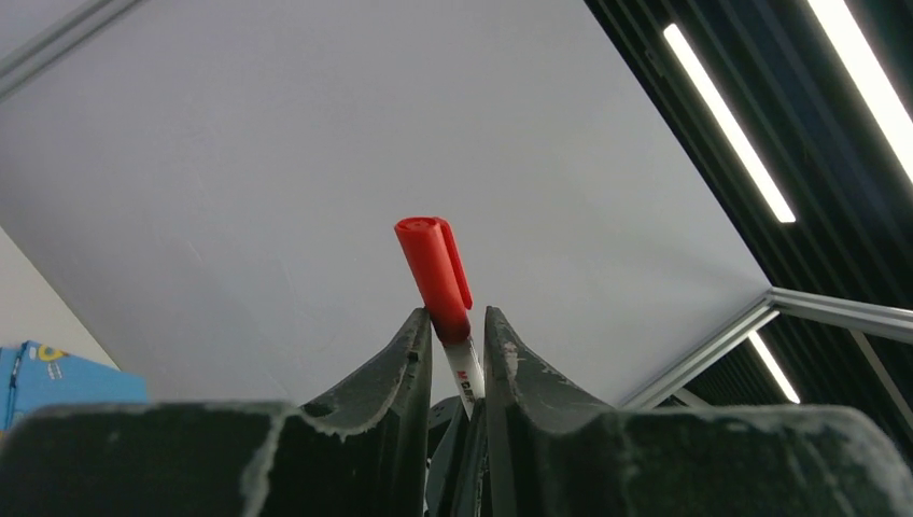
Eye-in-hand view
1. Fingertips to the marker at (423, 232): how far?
Approximately 1.5 inches.
